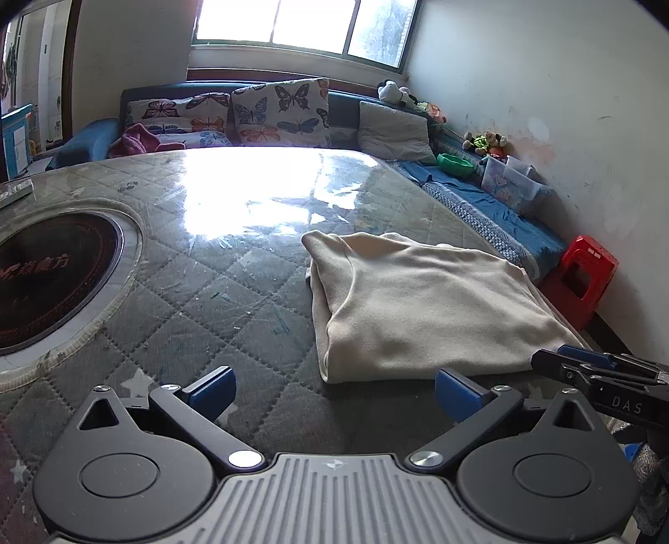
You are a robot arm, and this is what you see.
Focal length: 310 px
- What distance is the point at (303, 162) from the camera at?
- 53 centimeters
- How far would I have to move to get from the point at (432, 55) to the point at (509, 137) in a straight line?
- 119 centimeters
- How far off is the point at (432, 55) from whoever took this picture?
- 213 centimeters
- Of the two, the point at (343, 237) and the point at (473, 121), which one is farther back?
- the point at (473, 121)
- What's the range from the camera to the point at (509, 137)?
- 177 centimeters
